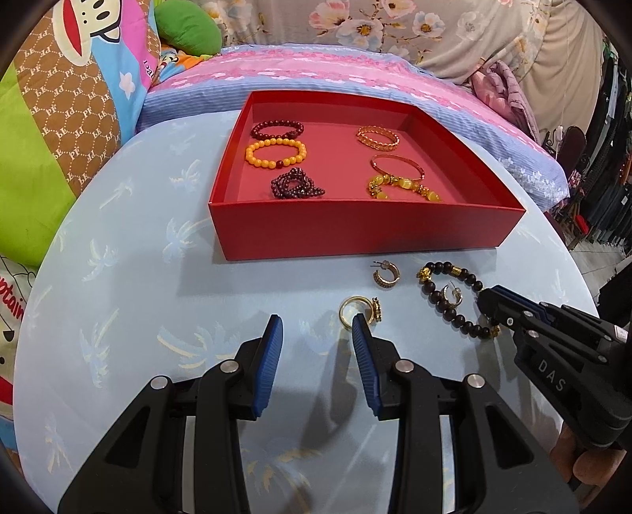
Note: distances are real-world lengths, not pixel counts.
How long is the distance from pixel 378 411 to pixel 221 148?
0.921 feet

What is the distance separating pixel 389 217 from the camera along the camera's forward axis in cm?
13.5

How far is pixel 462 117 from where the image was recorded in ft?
1.321

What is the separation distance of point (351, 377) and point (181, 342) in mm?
96

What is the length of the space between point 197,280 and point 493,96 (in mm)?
1291

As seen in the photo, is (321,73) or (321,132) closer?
(321,132)

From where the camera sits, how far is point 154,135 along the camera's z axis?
27.4cm

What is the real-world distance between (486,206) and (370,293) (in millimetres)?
103

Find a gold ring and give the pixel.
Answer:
(342, 312)

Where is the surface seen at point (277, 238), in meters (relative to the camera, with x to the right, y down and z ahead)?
(-0.022, -0.011, 0.139)

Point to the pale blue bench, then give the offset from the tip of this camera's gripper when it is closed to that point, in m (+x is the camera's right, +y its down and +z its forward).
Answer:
(130, 301), offset (-0.122, -0.006, -0.005)

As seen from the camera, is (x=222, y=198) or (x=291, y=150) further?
(x=291, y=150)

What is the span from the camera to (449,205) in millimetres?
132

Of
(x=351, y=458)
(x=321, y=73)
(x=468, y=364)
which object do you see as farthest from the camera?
(x=321, y=73)

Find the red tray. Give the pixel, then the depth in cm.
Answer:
[356,233], 14.4 cm

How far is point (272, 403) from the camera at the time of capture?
105 mm

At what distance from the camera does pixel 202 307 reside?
0.132 meters

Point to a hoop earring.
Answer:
(386, 273)

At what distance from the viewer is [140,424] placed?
4.6cm

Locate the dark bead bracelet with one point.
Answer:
(450, 312)

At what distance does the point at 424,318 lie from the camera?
0.462 ft

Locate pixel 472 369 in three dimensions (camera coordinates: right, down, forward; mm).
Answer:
(100, 72, 120)
